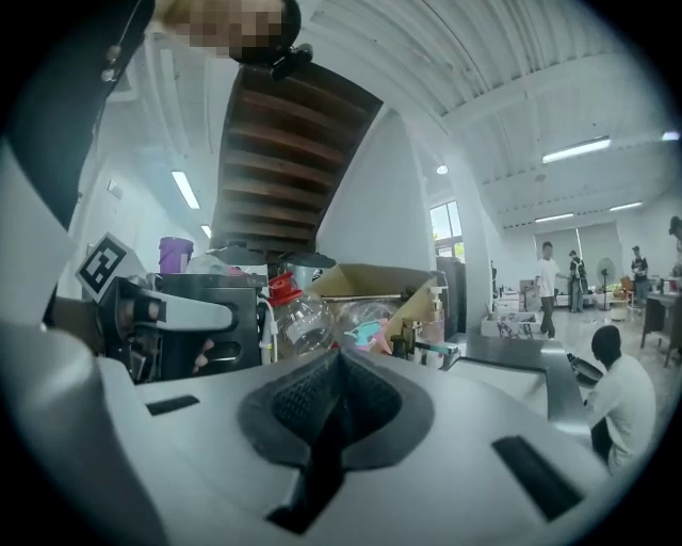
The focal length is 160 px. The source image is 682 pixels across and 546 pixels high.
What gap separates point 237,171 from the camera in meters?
1.257

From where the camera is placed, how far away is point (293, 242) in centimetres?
221.1

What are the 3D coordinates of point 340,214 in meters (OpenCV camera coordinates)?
(-0.015, -0.637, 1.766)

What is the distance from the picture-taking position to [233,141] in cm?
103.1

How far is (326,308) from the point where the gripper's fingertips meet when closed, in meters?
0.454

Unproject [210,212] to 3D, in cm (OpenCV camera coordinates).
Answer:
(-259.5, -115.3, 256.1)

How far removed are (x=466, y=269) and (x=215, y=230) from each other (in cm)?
287.2

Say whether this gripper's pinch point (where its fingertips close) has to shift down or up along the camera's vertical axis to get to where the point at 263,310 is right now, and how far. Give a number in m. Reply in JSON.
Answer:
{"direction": "down", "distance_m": 0.055}

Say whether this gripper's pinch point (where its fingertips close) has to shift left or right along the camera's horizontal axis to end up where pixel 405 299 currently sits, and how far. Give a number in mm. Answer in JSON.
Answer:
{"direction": "right", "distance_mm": 247}

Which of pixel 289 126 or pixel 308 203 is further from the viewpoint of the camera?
pixel 308 203

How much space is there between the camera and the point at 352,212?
63.14 inches

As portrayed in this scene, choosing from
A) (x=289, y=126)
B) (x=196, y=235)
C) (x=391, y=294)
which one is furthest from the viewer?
(x=196, y=235)

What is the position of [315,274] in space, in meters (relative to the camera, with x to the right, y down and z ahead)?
(-0.221, 0.030, 1.358)

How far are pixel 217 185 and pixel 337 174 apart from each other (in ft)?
4.028

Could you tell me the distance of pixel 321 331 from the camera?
514 mm

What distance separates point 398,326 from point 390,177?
1.254m

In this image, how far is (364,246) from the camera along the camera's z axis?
145.7 centimetres

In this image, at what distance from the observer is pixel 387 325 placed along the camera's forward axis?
406 millimetres

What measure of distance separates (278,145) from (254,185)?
47.3 centimetres

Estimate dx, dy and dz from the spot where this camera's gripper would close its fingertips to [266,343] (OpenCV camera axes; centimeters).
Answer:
(-18.5, 13.4, 26.4)

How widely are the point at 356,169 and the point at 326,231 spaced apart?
0.821 meters

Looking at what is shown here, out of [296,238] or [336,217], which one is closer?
[336,217]

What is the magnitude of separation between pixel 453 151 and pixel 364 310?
2.118 m

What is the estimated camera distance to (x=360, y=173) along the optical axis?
1.481 meters

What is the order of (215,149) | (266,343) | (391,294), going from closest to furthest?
1. (266,343)
2. (391,294)
3. (215,149)

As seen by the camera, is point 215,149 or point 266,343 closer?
point 266,343

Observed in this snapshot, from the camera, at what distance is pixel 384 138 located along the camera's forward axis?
122.3cm
